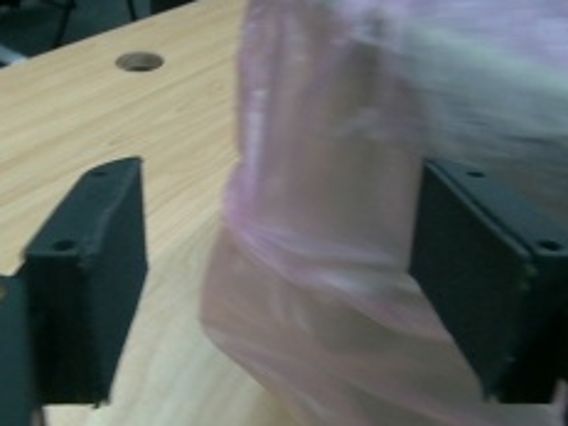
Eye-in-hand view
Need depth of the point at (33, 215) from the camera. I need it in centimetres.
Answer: 34 centimetres.
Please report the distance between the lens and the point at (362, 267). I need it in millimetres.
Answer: 148 millimetres.
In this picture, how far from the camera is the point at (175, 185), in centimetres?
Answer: 38 centimetres.
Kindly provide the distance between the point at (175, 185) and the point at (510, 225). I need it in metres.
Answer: 0.33 metres.
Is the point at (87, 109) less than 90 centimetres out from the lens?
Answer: Yes.
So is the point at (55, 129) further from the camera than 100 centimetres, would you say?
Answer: No.
